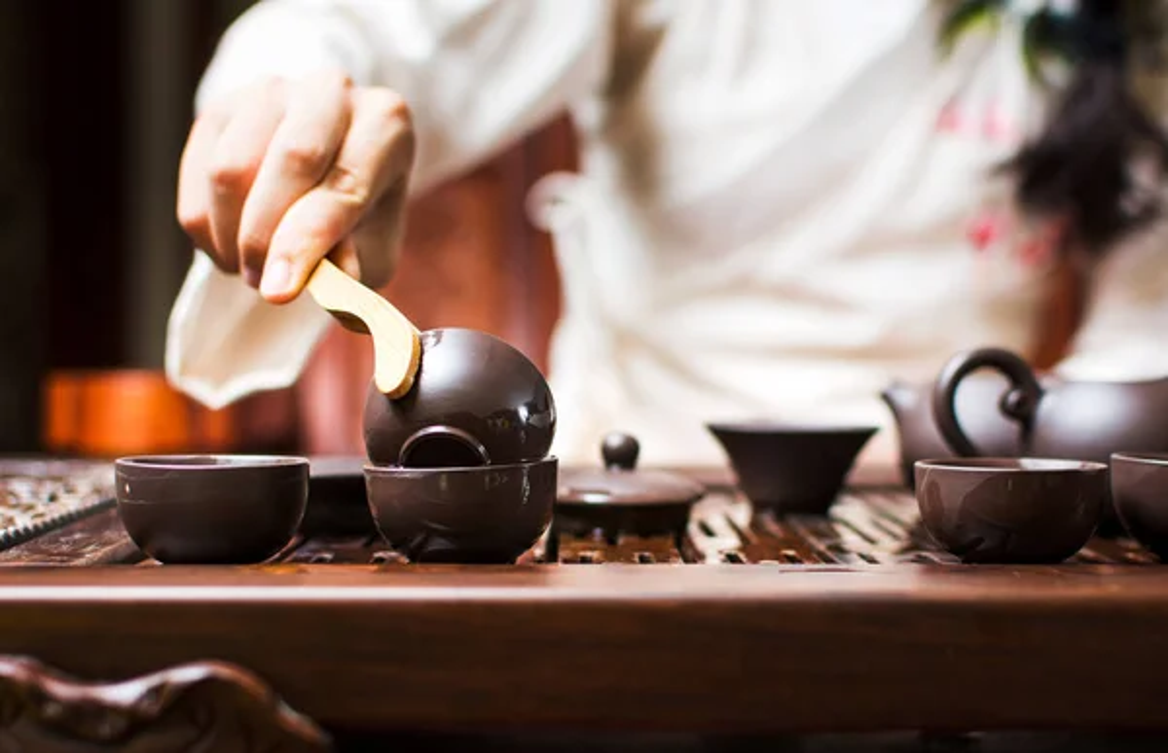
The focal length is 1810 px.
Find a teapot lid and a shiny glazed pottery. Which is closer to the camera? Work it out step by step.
Teapot lid: at (625, 479), depth ≈ 73.5 cm
Shiny glazed pottery: at (211, 506), depth ≈ 60.1 cm
Compare the depths: 60.1 < 73.5
Closer: shiny glazed pottery
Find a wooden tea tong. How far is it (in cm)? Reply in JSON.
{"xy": [372, 323], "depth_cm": 63.4}
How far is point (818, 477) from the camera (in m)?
0.76
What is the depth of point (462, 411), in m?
0.61
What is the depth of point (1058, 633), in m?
0.55
